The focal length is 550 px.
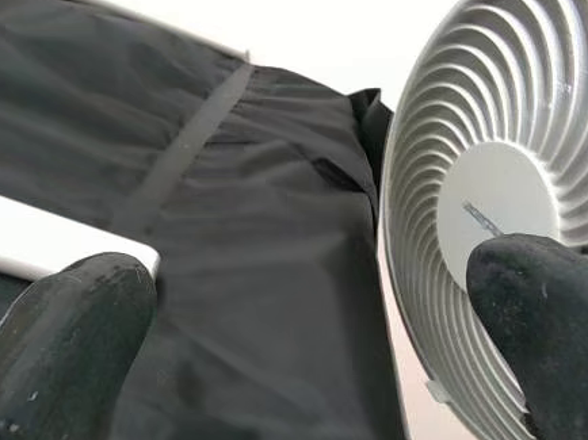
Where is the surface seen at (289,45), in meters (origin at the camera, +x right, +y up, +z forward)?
(-0.007, 0.210, 0.651)

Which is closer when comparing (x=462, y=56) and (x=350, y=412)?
(x=350, y=412)

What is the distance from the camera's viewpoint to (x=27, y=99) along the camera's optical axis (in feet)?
1.096

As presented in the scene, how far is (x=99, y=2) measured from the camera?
610 millimetres

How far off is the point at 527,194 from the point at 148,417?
0.171 meters

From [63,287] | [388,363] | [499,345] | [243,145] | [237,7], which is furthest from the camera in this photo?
[237,7]

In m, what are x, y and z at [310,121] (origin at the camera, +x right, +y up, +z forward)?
(0.014, 0.091, 0.501)

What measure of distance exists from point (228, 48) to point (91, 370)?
0.610 metres

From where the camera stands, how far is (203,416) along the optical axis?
190mm

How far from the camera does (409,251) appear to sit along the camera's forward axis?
0.314 meters

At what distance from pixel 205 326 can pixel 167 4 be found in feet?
1.721

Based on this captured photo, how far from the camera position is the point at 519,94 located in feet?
0.792

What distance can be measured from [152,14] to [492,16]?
0.476m

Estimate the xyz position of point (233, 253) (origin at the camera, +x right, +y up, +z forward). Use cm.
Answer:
(-3.1, -1.7, 27.4)

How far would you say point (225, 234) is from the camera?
0.286 meters

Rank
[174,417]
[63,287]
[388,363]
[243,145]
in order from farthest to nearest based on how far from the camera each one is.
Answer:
[243,145] → [388,363] → [174,417] → [63,287]

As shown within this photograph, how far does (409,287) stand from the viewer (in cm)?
31.5

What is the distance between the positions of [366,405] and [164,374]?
7.9cm

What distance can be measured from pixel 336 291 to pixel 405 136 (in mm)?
116

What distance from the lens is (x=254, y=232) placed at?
296mm

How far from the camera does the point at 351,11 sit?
2.073 feet

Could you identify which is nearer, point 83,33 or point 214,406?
point 214,406
